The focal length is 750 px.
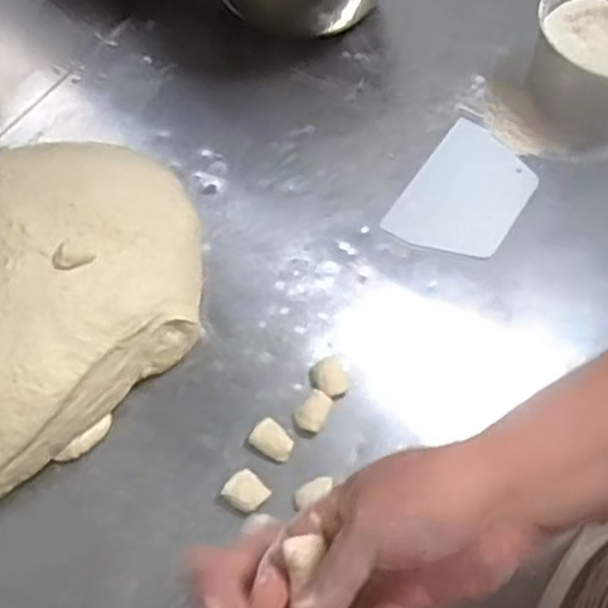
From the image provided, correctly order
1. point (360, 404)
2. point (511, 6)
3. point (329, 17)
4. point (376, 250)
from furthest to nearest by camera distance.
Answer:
point (511, 6) > point (329, 17) > point (376, 250) > point (360, 404)

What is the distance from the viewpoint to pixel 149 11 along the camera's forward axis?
3.597ft

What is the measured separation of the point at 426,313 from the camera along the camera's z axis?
2.569 ft

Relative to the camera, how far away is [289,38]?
964 millimetres

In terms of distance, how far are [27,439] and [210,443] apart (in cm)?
15.3

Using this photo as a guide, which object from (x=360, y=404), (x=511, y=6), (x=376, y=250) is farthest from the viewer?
(x=511, y=6)

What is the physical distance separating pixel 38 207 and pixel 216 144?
9.38 inches

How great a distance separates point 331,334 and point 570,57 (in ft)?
1.375

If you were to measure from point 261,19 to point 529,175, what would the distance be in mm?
386

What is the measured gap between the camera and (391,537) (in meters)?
0.382

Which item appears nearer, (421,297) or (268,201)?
(421,297)

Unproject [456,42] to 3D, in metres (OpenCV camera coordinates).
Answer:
(0.210, -0.362, 0.987)

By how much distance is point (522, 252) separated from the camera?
817mm

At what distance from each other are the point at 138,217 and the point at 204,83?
10.80 inches

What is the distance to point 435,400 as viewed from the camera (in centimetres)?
73.3

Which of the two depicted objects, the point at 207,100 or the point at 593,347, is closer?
the point at 593,347

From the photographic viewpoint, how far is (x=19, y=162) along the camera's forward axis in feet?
2.603

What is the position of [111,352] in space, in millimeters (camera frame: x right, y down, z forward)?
(-168, 40, 708)

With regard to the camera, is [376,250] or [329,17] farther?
[329,17]

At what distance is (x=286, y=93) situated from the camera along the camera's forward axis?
938 mm

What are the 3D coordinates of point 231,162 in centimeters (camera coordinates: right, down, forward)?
(-8.5, -17.1, 90.4)

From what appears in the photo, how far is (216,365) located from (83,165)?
0.799 ft

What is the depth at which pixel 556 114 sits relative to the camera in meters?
0.872
